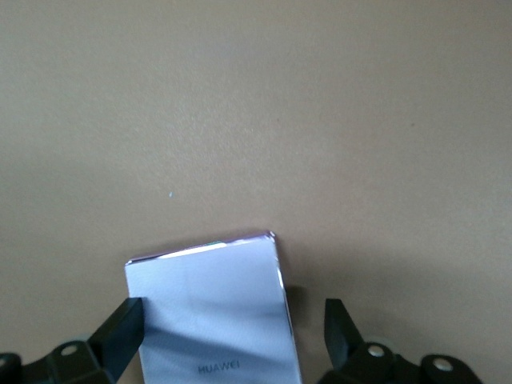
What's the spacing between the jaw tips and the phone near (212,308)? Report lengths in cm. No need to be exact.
2 centimetres
